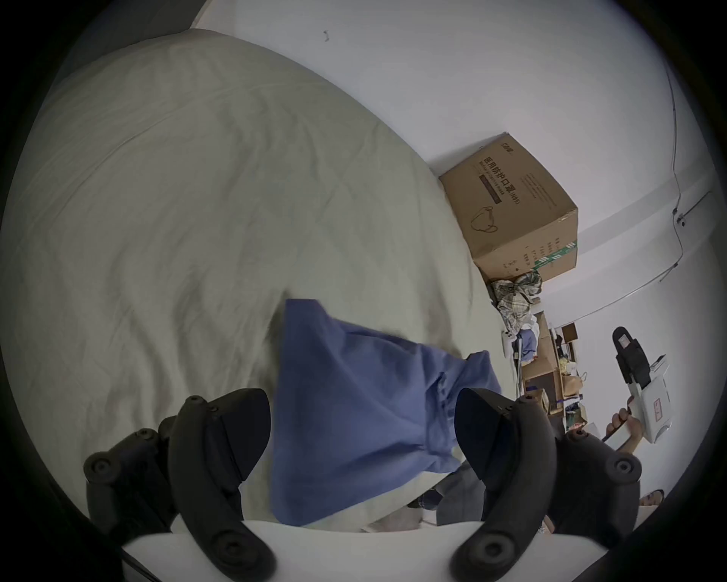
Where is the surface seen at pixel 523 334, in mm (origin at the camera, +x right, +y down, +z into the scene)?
(857, 226, 932)

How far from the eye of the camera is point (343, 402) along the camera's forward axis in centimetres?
16.1

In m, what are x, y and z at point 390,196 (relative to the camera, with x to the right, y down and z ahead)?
(0.058, -0.205, 0.432)

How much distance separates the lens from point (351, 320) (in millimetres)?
230

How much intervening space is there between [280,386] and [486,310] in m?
0.702

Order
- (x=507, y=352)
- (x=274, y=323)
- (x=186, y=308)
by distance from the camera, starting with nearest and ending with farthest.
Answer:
(x=186, y=308) → (x=274, y=323) → (x=507, y=352)

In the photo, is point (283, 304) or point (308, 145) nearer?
point (283, 304)

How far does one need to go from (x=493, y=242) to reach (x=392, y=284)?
26.35 inches

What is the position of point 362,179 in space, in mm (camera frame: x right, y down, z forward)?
(-2, -215, 375)

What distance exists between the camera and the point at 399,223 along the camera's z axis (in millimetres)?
407

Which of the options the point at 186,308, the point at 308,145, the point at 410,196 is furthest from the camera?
the point at 410,196

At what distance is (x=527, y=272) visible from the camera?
2.778 ft

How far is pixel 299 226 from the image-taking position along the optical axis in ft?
0.741

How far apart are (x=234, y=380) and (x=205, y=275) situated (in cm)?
8.4

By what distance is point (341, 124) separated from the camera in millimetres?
433

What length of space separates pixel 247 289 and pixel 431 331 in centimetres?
28.4

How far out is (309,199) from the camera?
0.254 meters

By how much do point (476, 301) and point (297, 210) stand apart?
0.570 m

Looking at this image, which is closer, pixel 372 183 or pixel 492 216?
pixel 372 183

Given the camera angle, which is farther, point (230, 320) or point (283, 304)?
point (283, 304)

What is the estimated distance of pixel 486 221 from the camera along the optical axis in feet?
2.580

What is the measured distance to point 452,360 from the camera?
282mm

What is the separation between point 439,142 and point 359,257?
3.352 ft
